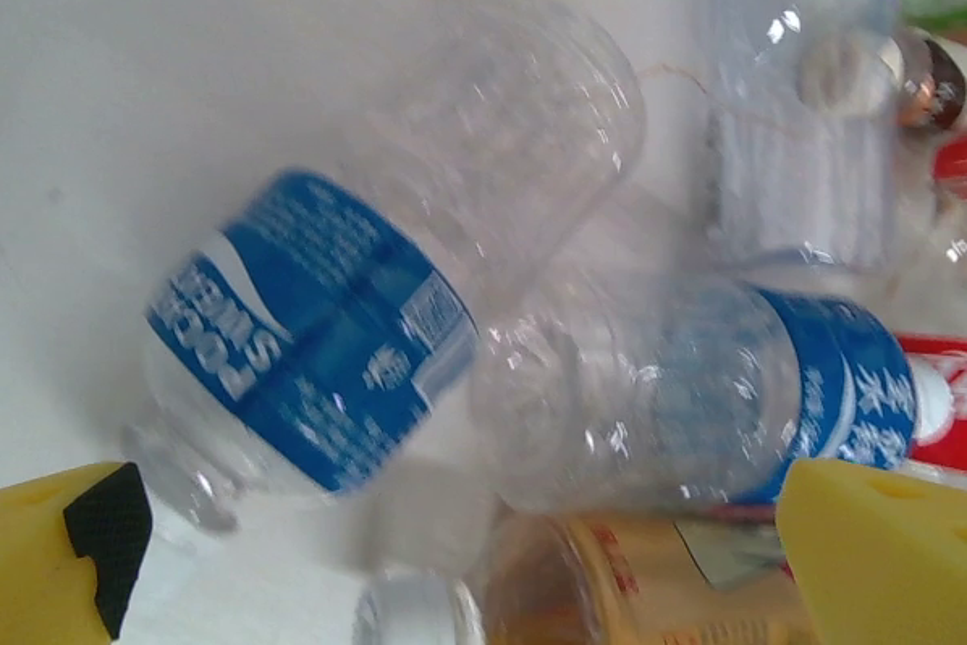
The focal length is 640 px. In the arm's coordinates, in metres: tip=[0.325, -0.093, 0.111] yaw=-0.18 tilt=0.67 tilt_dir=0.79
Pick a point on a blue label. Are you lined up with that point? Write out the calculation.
Blue label: pixel (312, 330)
Spot straight below the gripper: (386, 446)
Offset right in the image ≈ -0.015 m
Offset up in the image ≈ 0.024 m
Image right, in the arm's axes = (cos(yaw), sin(yaw)) = (cos(-0.18), sin(-0.18)) = (0.984, -0.179)
Image up, in the arm's axes = (-sin(yaw), cos(yaw)) = (0.179, 0.984)
Move = offset right × image right + offset up × image up = -0.015 × (0.984, -0.179) + 0.024 × (0.179, 0.984) = (-0.010, 0.026) m
Target = tip + move = (0.325, -0.093) + (-0.010, 0.026) = (0.315, -0.067) m
Length of the move = √((-0.010)² + 0.026²) = 0.028 m
Lined up (within 0.02 m)? 0.028 ≥ 0.02, so no
